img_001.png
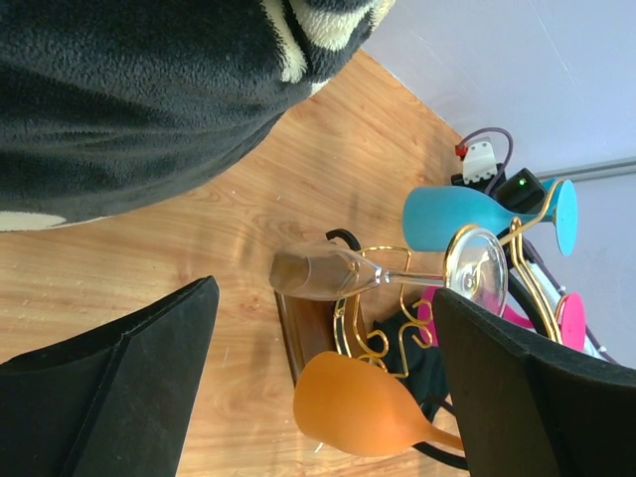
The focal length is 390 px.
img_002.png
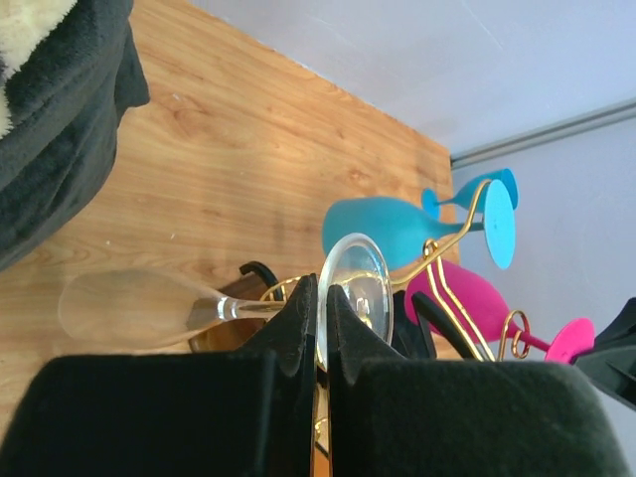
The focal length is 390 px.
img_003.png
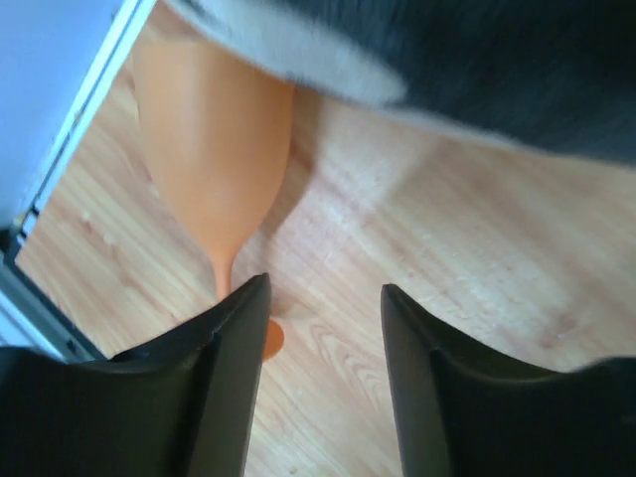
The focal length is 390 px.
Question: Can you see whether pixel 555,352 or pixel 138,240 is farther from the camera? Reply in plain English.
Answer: Pixel 138,240 sits farther back.

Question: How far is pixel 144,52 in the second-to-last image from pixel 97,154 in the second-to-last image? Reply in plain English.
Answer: 25.0 centimeters or so.

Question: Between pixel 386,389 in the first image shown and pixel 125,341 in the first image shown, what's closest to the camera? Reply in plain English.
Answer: Pixel 125,341 in the first image shown sits closer.

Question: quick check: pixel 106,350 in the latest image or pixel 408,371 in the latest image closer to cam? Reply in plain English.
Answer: I'd say pixel 408,371 in the latest image.

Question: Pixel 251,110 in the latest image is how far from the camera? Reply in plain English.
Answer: Estimated at 19.6 centimeters.

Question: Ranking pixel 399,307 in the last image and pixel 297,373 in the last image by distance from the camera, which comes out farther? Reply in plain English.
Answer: That's pixel 297,373 in the last image.

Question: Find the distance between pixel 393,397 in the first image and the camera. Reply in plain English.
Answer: I'd estimate 31.2 centimeters.

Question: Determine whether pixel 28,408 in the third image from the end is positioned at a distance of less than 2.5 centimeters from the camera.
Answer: no

